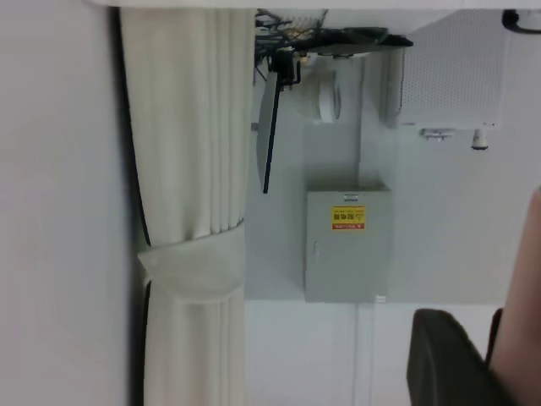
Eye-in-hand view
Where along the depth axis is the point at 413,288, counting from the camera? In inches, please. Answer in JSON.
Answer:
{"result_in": 126.1}
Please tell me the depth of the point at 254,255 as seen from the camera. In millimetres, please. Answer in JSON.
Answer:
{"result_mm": 3216}
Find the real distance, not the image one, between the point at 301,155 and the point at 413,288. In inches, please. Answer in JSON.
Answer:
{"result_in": 42.8}
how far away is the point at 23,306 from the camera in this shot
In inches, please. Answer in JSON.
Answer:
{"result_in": 17.8}
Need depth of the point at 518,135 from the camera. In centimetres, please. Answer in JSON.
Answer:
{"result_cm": 297.7}
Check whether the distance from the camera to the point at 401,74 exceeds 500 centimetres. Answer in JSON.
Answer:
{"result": false}
